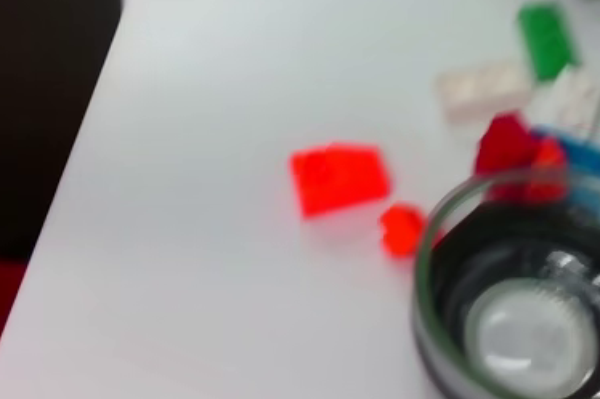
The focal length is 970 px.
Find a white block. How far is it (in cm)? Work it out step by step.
Location: (498, 88)
Endpoints: (442, 101), (531, 82)
Size in pixels = sqrt((531 - 442)**2 + (101 - 82)**2) = 91 px
Actual size ~ 3.4 cm
Distance = focal length * actual size / size in pixels = 970 * 3.4 / 91 = 36.2 cm
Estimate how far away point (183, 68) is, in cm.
37.3
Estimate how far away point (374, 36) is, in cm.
37.8
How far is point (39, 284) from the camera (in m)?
0.323
